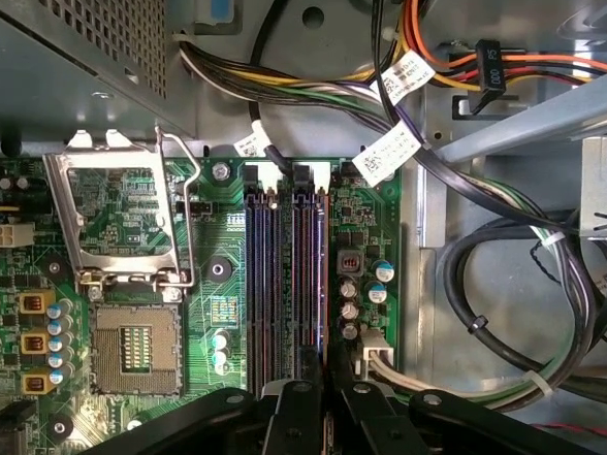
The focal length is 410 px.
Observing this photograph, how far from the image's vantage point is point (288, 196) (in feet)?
0.557

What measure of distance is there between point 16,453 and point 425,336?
201 mm

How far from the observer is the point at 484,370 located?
201mm

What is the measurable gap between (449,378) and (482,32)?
0.511 feet

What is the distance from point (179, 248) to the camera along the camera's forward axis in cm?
17.7

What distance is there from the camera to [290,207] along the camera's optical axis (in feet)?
0.556

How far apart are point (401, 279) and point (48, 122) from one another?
15.8 cm

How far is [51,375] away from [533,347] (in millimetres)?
226

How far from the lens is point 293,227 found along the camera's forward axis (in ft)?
0.551

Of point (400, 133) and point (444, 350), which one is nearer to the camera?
point (400, 133)

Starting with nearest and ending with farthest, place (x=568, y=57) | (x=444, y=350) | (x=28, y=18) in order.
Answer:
(x=28, y=18)
(x=568, y=57)
(x=444, y=350)

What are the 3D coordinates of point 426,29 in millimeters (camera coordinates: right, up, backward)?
(48, 77, -158)

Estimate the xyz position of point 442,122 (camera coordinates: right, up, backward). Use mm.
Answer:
(62, 47, -183)

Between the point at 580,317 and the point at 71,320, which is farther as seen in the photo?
the point at 71,320

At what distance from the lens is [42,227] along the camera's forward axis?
18.1 cm

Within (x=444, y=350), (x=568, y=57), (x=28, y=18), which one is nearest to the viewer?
(x=28, y=18)

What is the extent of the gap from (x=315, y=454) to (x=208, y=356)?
11.5cm

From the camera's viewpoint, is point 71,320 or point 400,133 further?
point 71,320

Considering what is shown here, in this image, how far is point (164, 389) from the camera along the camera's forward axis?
0.603ft

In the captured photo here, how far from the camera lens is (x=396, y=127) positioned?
15.0 centimetres

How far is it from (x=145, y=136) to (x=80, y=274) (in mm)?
71

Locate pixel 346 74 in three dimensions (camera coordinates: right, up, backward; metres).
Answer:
(0.020, 0.070, -0.188)

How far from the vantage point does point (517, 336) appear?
0.200 metres
